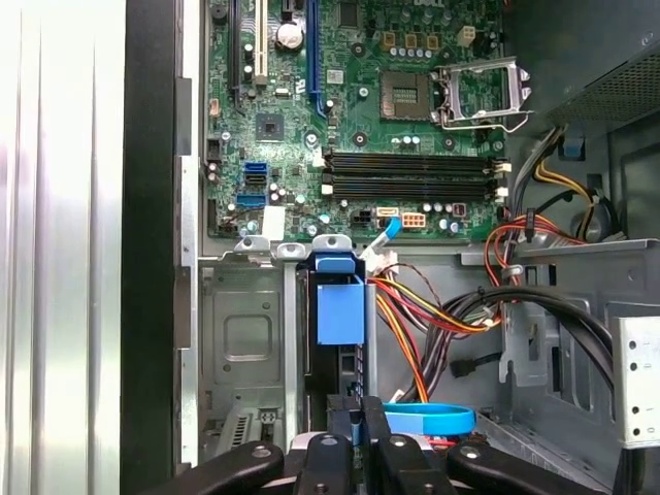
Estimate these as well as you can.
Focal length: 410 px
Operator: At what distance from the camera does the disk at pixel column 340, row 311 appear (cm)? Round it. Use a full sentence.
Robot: The disk at pixel column 340, row 311 appears at a camera distance of 18 centimetres.
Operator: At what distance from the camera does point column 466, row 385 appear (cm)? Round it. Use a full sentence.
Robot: Point column 466, row 385 appears at a camera distance of 34 centimetres.
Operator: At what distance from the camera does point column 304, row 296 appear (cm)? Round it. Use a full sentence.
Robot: Point column 304, row 296 appears at a camera distance of 18 centimetres.
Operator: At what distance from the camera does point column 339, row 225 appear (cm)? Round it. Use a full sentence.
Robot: Point column 339, row 225 appears at a camera distance of 32 centimetres.
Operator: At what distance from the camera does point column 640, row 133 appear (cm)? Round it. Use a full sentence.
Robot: Point column 640, row 133 appears at a camera distance of 34 centimetres.
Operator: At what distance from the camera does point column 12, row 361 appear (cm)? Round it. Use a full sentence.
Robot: Point column 12, row 361 appears at a camera distance of 30 centimetres.
